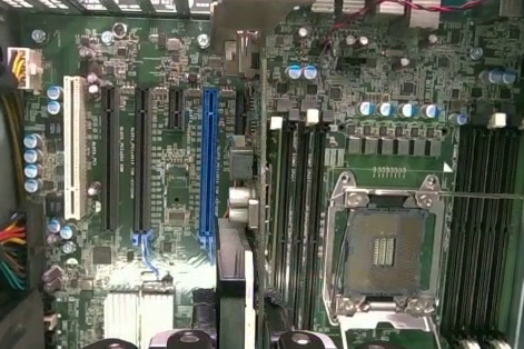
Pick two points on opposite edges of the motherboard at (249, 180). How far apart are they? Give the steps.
Actual span ≈ 31.3 cm
Opposite edges: (26, 171), (520, 193)
Span in pixels = √((520 − 26)² + (193 − 171)²) = 494 px
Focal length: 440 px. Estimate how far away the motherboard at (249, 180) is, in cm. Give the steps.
Distance = focal length × actual span ÷ span in pixels = 440 × 31.3 ÷ 494 = 27.9 cm
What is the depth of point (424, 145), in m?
0.271
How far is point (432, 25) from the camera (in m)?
0.240
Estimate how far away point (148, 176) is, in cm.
27.4
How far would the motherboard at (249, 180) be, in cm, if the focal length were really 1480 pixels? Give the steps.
Distance = focal length × actual span ÷ span in pixels = 1480 × 31.3 ÷ 494 = 93.8 cm
